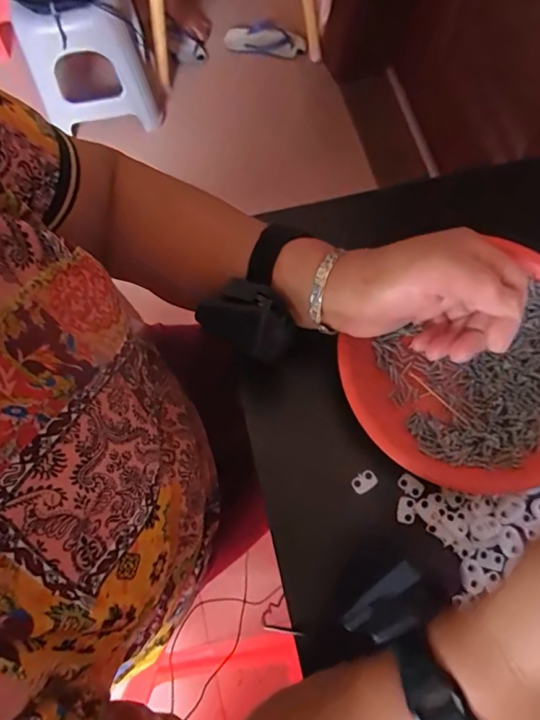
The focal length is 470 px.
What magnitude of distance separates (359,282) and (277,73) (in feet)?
4.794

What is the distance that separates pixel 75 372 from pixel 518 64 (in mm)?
1308

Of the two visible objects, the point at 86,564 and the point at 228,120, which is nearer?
the point at 86,564

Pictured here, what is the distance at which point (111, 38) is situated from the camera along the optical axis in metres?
1.149

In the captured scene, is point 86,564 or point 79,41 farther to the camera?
point 79,41

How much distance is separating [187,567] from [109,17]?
4.048 feet

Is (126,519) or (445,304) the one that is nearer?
(126,519)

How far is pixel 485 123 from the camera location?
4.314ft

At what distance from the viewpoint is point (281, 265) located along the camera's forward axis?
311 mm

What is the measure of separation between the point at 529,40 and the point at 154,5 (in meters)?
0.892

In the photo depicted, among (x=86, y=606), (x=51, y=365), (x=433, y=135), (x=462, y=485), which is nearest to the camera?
(x=86, y=606)

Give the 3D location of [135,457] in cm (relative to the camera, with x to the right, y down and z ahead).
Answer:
(-8.2, 6.0, 27.8)

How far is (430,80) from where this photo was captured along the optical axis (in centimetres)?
135.1

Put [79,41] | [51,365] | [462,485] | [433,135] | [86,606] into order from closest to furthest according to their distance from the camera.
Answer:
1. [86,606]
2. [51,365]
3. [462,485]
4. [79,41]
5. [433,135]

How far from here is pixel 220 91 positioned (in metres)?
1.498

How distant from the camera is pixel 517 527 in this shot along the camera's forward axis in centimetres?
32.7

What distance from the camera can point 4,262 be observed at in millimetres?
246

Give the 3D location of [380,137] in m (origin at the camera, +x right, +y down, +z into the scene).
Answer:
(0.346, -0.688, 1.537)

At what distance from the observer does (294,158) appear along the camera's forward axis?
4.936ft

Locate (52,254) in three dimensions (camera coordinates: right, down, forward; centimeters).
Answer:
(-12.3, -5.8, 26.9)

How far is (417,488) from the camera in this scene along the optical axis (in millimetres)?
339

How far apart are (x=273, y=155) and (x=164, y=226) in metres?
1.257
